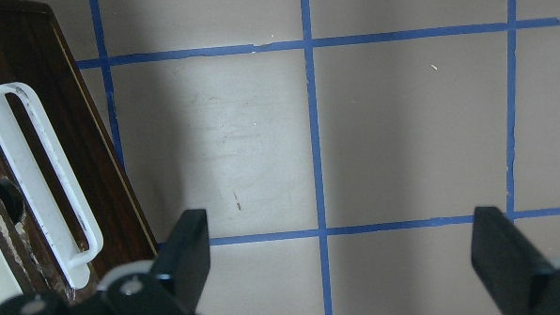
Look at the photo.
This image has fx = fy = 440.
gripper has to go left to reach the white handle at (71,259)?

Yep.

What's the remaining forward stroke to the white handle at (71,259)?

7.4 inches in the pointing direction.

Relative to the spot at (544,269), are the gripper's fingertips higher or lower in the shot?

In the shot, the gripper's fingertips appear higher than the spot at (544,269).

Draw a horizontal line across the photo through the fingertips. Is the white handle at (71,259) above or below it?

The white handle at (71,259) appears below the fingertips in the photo.

